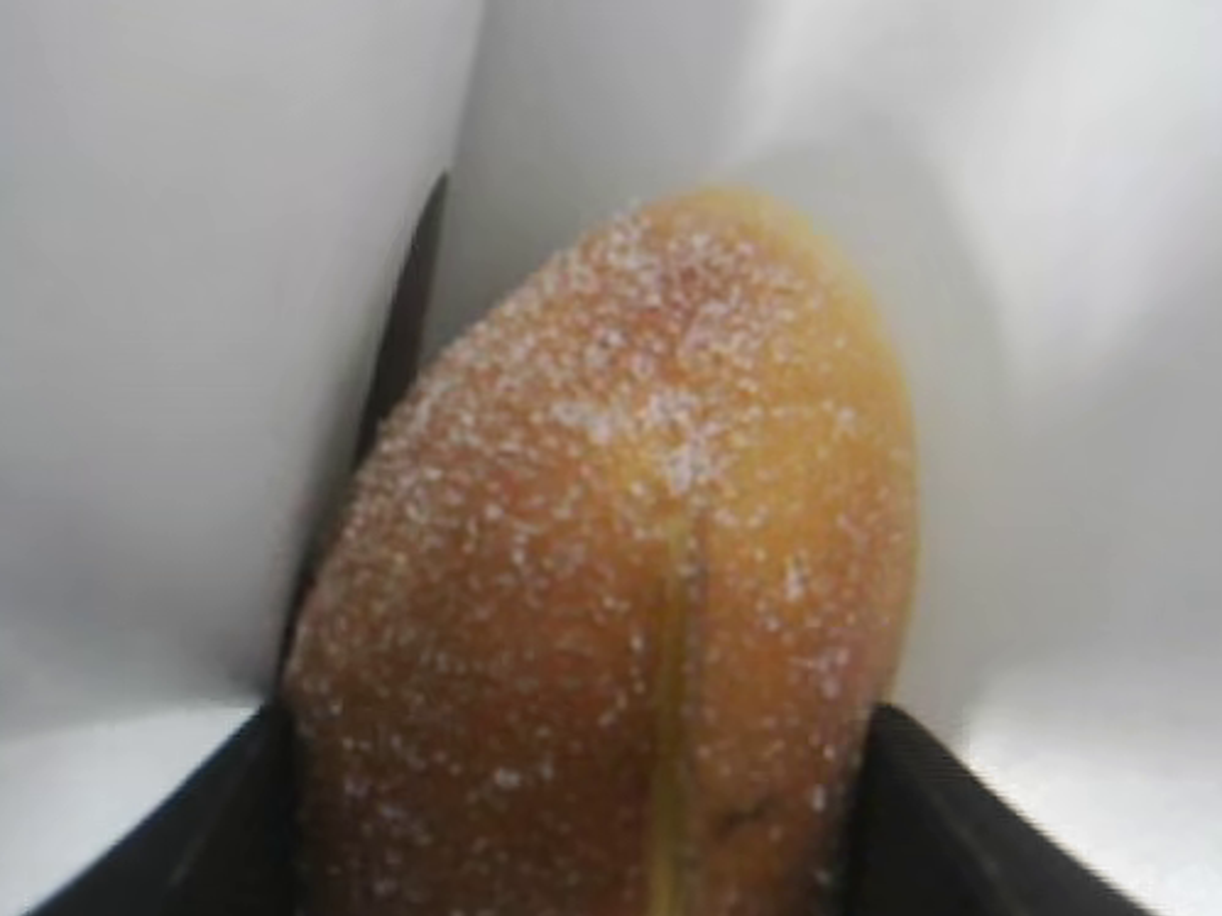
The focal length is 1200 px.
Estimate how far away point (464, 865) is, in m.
0.104
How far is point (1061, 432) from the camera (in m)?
0.132
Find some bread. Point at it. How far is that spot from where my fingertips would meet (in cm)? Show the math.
Where the fingertips would meet: pixel (572, 794), depth: about 12.1 cm
Bread: pixel (603, 689), depth: about 10.1 cm
Ahead = object depth - fingertip depth = 10.1 - 12.1 = -2.0 cm
Right of the fingertips: about 0.3 cm
Down from the fingertips: about -1.3 cm
Straight-line distance = sqrt(ahead^2 + right^2 + down^2) = sqrt((-2.0)^2 + 0.3^2 + (-1.3)^2) = 2.4 cm
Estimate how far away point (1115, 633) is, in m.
0.133
